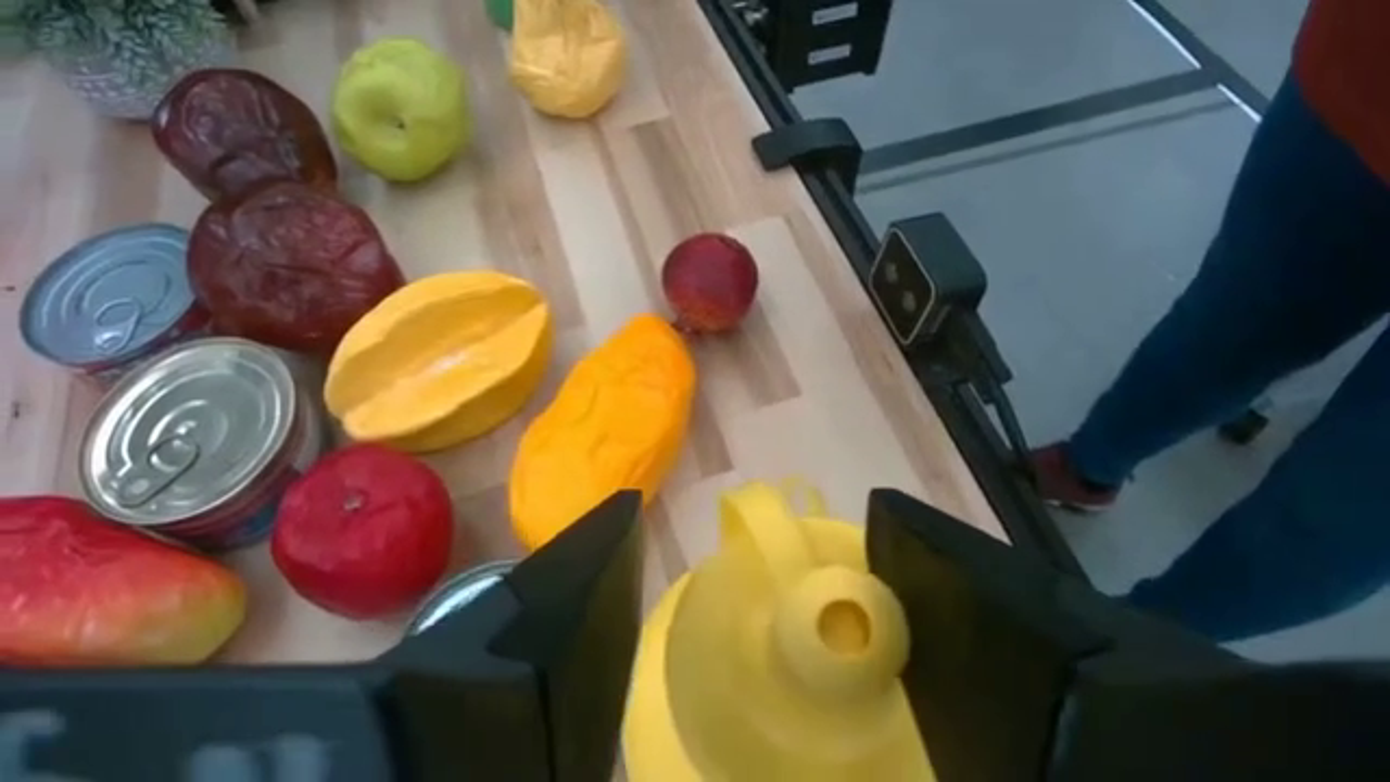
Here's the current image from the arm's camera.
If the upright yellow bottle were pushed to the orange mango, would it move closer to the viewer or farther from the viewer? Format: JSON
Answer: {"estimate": "farther"}
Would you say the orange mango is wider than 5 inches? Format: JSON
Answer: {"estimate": false}
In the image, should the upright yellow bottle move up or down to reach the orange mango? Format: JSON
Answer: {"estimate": "up"}
